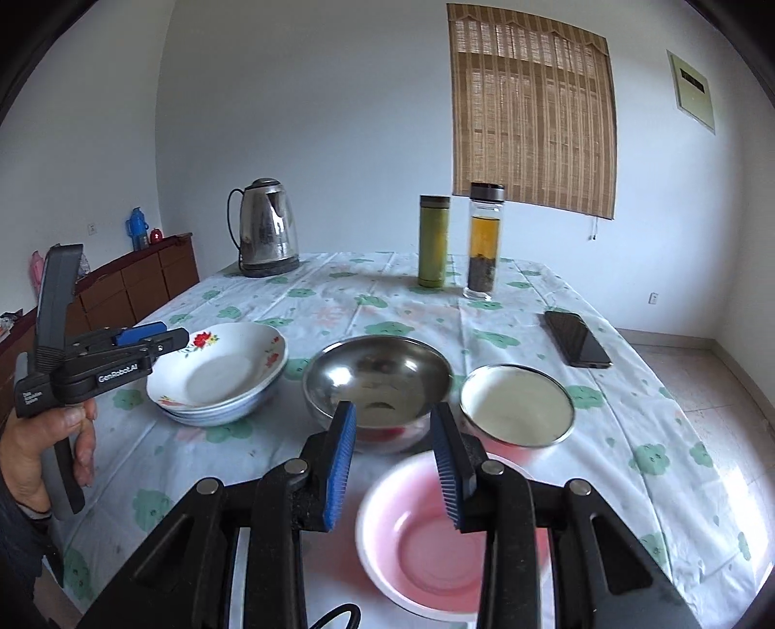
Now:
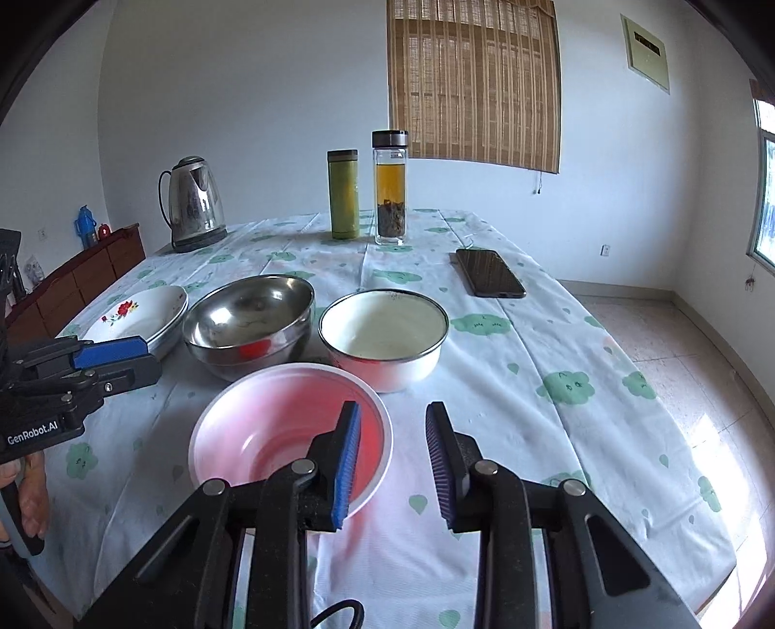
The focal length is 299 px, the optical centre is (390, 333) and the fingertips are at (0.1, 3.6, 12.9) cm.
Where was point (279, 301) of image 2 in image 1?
[408, 368]
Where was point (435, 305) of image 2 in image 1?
[557, 385]
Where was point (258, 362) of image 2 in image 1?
[405, 440]
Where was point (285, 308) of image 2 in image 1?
[414, 376]
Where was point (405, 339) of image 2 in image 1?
[525, 415]
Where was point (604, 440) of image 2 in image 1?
[676, 505]
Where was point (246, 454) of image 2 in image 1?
[398, 533]
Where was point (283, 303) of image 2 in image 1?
[413, 371]
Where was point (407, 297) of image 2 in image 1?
[530, 375]
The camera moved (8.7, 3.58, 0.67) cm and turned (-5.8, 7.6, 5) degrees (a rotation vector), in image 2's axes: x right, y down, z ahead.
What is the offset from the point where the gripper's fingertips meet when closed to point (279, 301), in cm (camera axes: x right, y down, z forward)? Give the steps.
In image 1: (408, 368)
Lens distortion: small
Corrected for the turn = (408, 368) rotated by (5.8, -7.6, -5) degrees = (370, 338)
Disparity in x = 370 − 279 = 91 px
Pixels from centre = 370 − 390 = -20 px
Depth = (focal length × move right − pixels from centre × move ahead) ÷ disparity = (299 × 8.7 − (-20) × 0.67) ÷ 91 = (2601.3 − (-13.4)) ÷ 91 = 2614.7 ÷ 91 = 28.7 cm
Right of the camera ≈ -11.3 cm
Down from the camera ≈ -3.2 cm
Offset = (right, down, depth) − fingertips = (-11.3, -3.2, 28.7) − (0.1, 3.6, 12.9) = (-11.4, -6.8, 15.8) cm
Between the fingers? no
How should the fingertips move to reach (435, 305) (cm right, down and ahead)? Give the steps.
In image 1: (557, 385)
Lens distortion: too large to triangulate
Estimated depth ≈ 26.0 cm
Right of the camera = (x − centre x) × depth ÷ focal length = (435 − 390) × 26.0 ÷ 299 = 3.9 cm
Down from the camera = (y − centre y) × depth ÷ focal length = (305 − 333) × 26.0 ÷ 299 = -2.4 cm
Offset = (right, down, depth) − fingertips = (3.9, -2.4, 26.0) − (0.1, 3.6, 12.9) = (3.8, -6.0, 13.1) cm
Between the fingers? no
